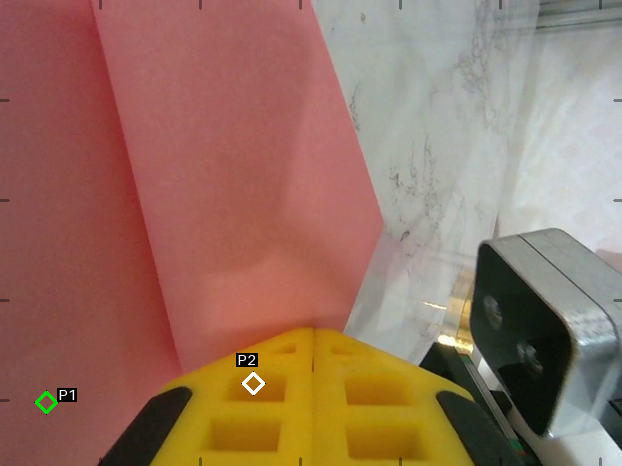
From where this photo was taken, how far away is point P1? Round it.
7 cm.
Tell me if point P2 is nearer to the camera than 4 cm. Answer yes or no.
No.
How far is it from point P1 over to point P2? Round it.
4 cm.
